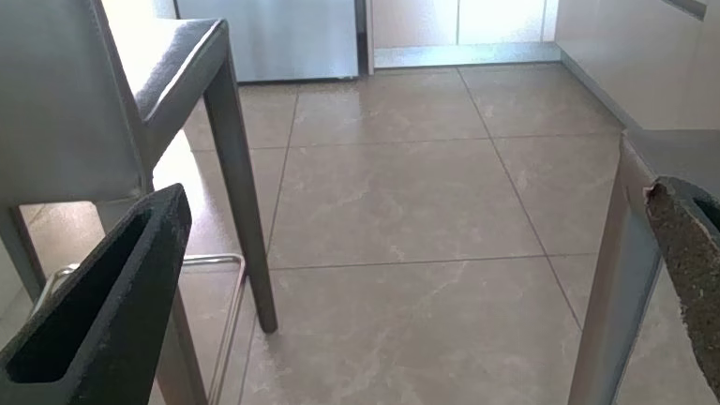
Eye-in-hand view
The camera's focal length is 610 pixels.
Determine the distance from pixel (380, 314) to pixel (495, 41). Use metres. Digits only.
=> 1.46
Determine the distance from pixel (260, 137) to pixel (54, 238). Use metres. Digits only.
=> 0.68
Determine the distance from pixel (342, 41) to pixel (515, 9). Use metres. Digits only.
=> 0.63
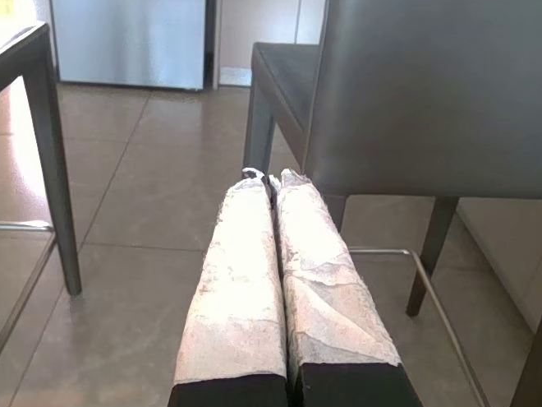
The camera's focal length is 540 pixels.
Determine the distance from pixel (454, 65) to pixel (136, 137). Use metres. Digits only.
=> 1.49
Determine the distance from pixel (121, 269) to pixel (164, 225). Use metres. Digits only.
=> 0.21
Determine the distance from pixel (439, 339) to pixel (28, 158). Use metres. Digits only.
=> 1.29
